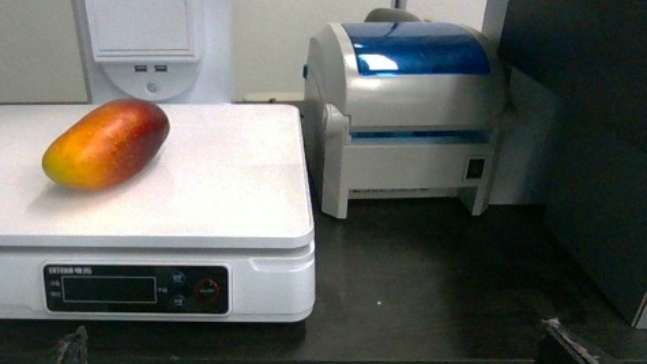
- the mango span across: 6.0 cm
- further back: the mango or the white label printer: The white label printer
